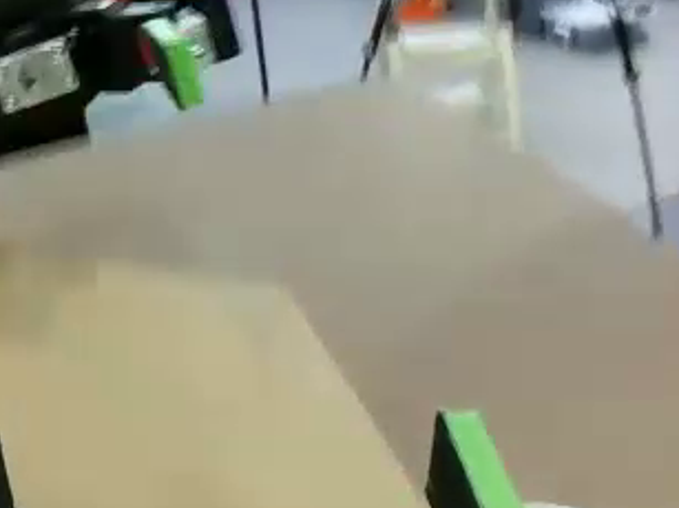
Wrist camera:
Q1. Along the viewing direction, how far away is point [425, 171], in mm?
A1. 633

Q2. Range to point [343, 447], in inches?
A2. 10.3

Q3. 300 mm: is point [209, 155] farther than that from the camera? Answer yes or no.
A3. yes

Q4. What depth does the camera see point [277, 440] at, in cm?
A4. 26.7

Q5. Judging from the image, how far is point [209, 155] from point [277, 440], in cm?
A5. 46.0

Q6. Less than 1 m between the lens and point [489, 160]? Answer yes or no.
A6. yes

